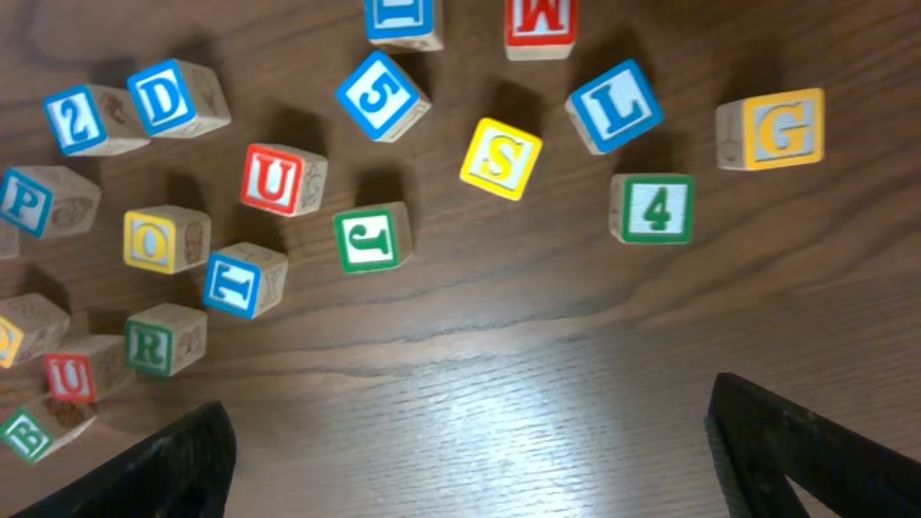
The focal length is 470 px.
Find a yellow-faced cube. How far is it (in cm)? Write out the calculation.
Position in the image: (504, 151)
Opposite edges: (488, 190), (513, 127)
Apparent size = sqrt((513 - 488)^2 + (190 - 127)^2) = 68 px
Actual size ≈ 3.0 cm
Depth = focal length * actual size / apparent size = 470 * 3.0 / 68 = 20.7 cm
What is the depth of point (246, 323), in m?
0.28
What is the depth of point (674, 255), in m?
0.24
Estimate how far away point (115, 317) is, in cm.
29.6
